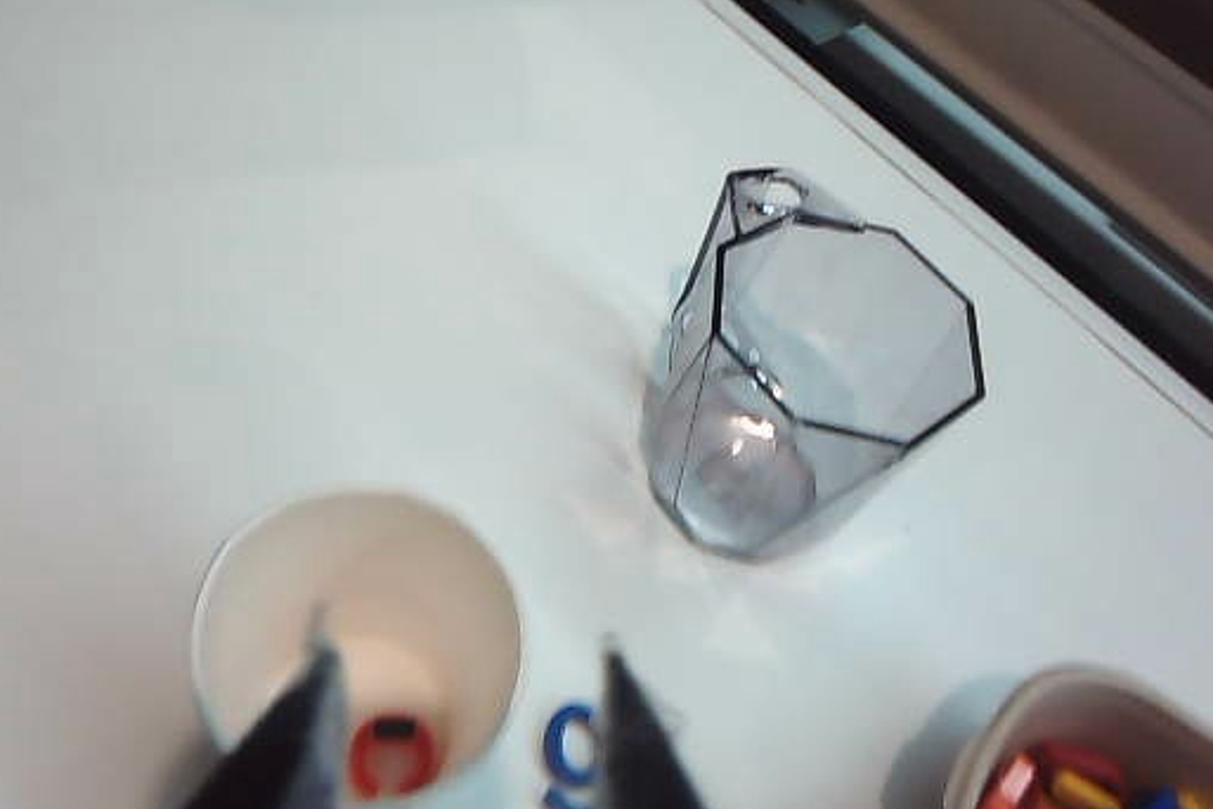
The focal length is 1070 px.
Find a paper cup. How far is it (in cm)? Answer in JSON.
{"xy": [412, 594], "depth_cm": 28.9}
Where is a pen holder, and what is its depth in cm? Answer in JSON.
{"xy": [821, 346], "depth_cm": 35.6}
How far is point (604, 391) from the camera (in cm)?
39.2
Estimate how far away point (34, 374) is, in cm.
35.5
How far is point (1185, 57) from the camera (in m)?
0.516
